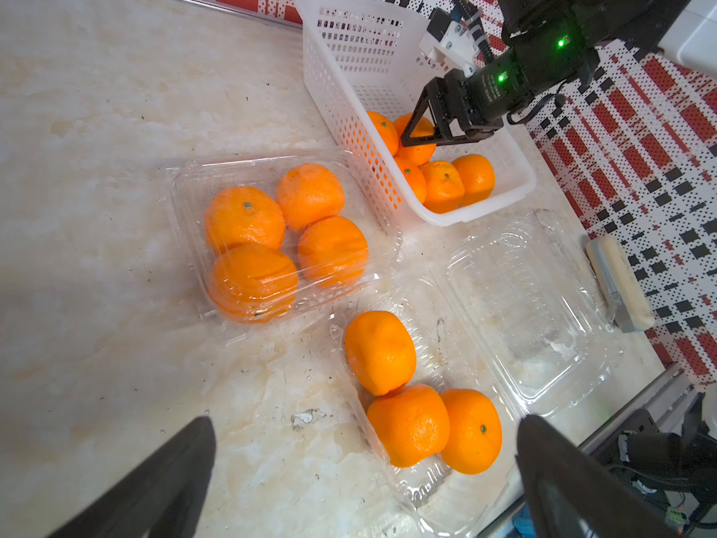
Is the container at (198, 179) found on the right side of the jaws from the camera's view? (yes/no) no
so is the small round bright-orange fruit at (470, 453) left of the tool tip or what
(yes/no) no
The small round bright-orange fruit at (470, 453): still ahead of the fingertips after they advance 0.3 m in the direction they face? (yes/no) no
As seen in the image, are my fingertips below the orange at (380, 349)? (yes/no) yes
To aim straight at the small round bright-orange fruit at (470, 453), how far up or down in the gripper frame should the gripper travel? down 0.199 m
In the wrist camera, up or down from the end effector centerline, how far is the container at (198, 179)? up 0.004 m
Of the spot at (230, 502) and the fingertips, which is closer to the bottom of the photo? the spot at (230, 502)
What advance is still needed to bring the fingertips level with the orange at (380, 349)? ~0.149 m
